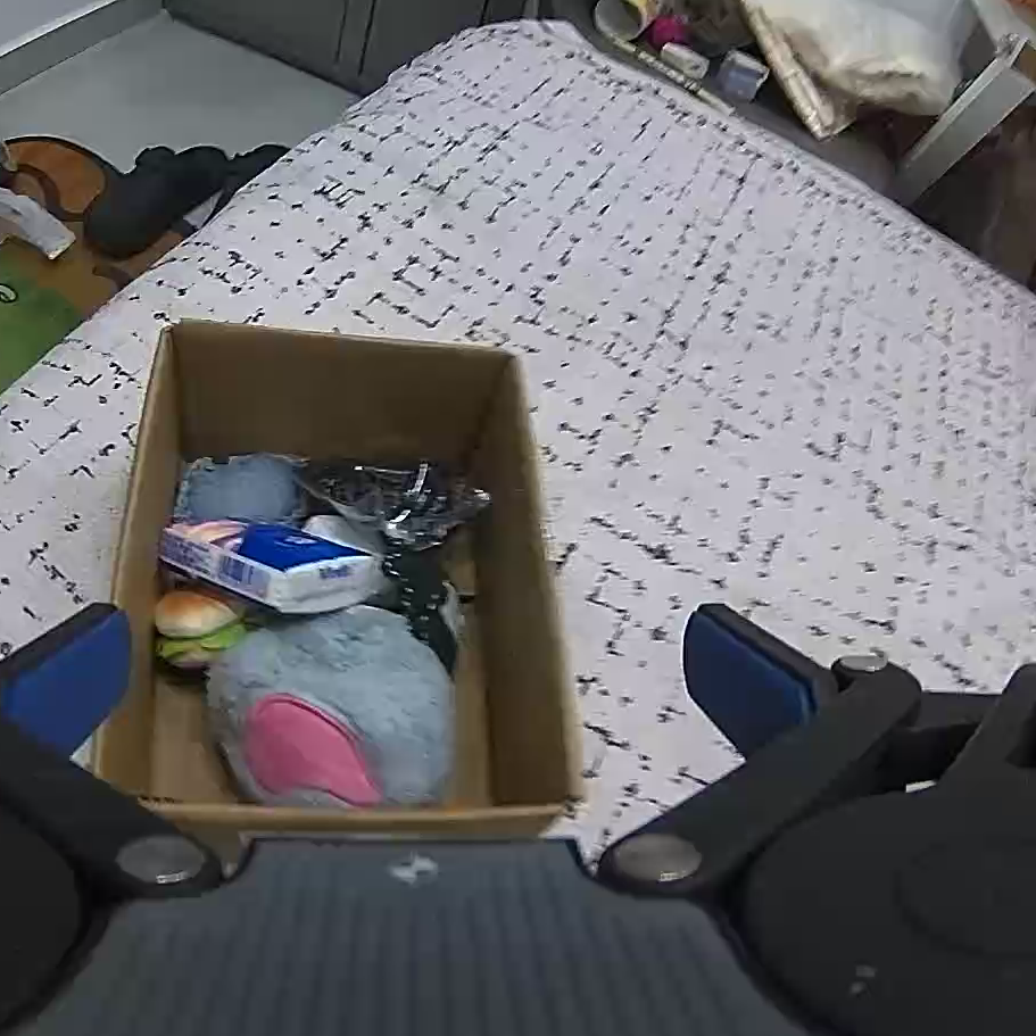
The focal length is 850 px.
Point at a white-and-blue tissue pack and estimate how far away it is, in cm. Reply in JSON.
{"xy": [268, 564], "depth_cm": 29.9}
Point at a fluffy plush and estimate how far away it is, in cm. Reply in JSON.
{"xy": [330, 709], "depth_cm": 27.0}
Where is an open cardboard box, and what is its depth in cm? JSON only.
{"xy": [539, 561], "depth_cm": 30.8}
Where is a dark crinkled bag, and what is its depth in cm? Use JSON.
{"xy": [398, 496], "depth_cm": 36.1}
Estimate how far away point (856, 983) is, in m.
0.04
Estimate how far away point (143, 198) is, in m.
1.13
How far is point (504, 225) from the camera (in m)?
0.57
